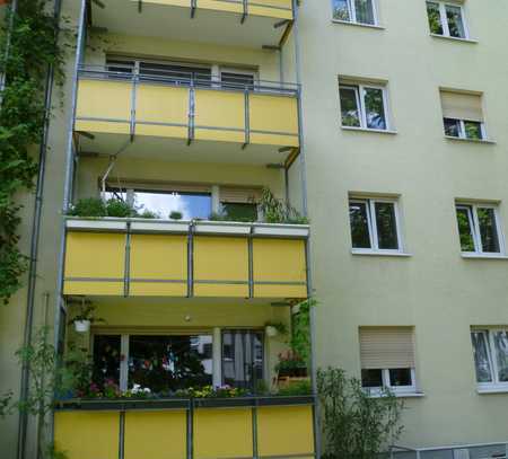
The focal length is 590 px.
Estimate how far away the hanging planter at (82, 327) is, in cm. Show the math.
Edges: (73, 325), (90, 325)
True span ~ 27.6 cm
Span in the image = 90 - 73 = 17 px
Depth = focal length * true span / span in the image = 590 * 27.6 / 17 = 957.9 cm
